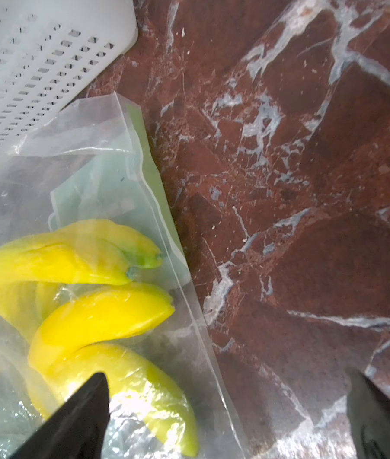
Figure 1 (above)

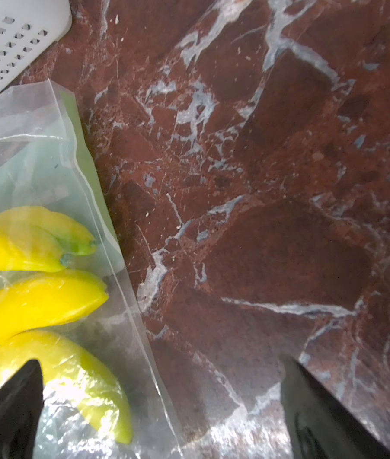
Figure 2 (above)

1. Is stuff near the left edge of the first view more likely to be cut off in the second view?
yes
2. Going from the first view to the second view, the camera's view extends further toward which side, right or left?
right
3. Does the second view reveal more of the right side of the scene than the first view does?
yes
